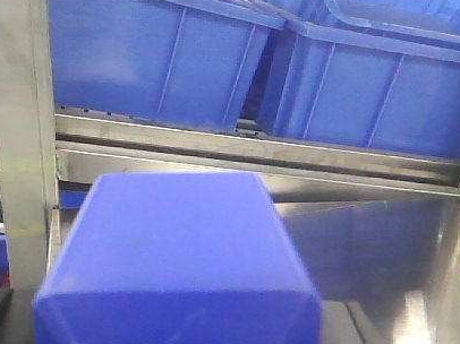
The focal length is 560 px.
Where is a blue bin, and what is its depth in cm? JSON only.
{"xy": [346, 87], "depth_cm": 72.7}
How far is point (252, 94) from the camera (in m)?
0.804
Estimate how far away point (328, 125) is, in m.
0.750
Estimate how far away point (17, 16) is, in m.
0.545
